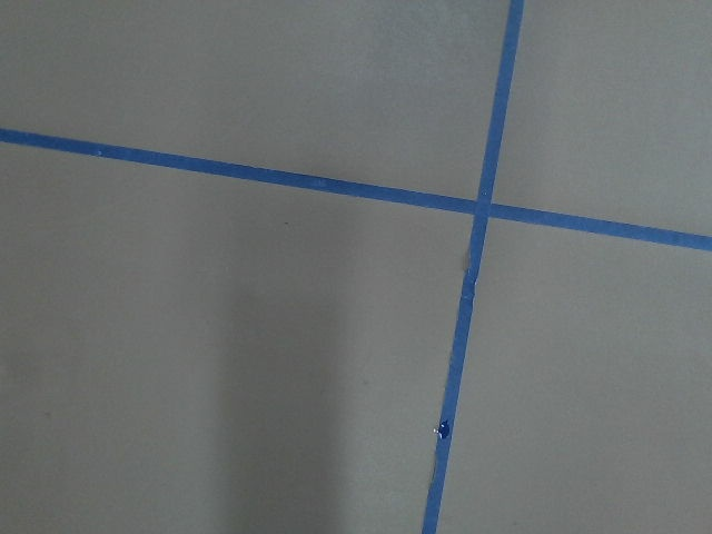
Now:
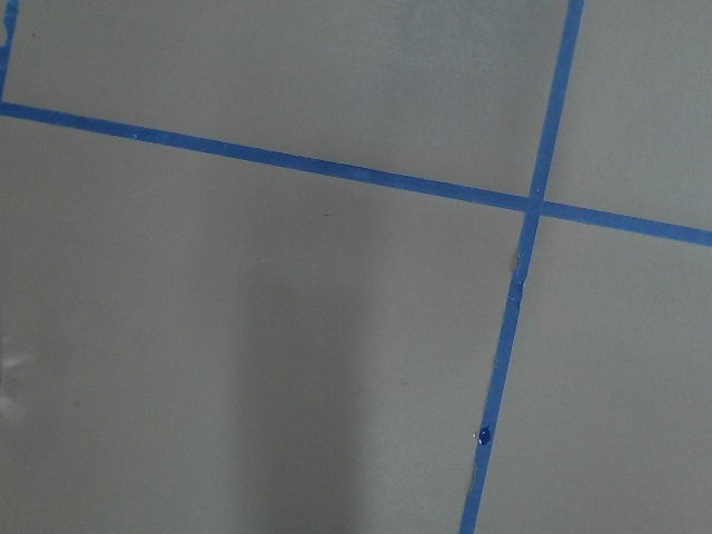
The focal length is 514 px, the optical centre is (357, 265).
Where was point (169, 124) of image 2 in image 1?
[132, 140]
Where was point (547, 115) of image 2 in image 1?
[492, 122]
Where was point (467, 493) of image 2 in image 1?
[430, 485]
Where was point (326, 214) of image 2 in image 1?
[286, 222]
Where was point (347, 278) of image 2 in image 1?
[308, 283]
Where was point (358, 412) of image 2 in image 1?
[323, 411]
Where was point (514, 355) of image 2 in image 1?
[469, 351]
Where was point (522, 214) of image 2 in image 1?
[471, 216]
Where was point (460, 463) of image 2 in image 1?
[421, 457]
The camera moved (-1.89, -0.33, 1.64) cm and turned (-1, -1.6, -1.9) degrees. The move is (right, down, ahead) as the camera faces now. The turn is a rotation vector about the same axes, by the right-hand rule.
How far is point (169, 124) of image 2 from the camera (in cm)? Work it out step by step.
Same point in image 1: (132, 140)
Lens distortion: small
With the camera's turn undone = (132, 140) rotated by (1, 1.6, 1.9) degrees = (152, 125)
Parallax in x = 152 − 169 = -17 px
Pixels from centre = 152 − 357 = -205 px
Depth = (focal length × move right − pixels from centre × move ahead) ÷ parallax = (514 × (-1.89) − (-205) × 1.64) ÷ (-17) = (-971.46 − (-336.2)) ÷ (-17) = -635.26 ÷ (-17) = 37.4 cm
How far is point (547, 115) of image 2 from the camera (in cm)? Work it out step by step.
Same point in image 1: (492, 122)
Lens distortion: small
With the camera's turn undone = (492, 122) rotated by (1, 1.6, 1.9) degrees = (513, 116)
Parallax in x = 513 − 547 = -34 px
Pixels from centre = 513 − 357 = 156 px
Depth = (focal length × move right − pixels from centre × move ahead) ÷ parallax = (514 × (-1.89) − 156 × 1.64) ÷ (-34) = (-971.46 − 255.84) ÷ (-34) = -1227.3 ÷ (-34) = 36.1 cm
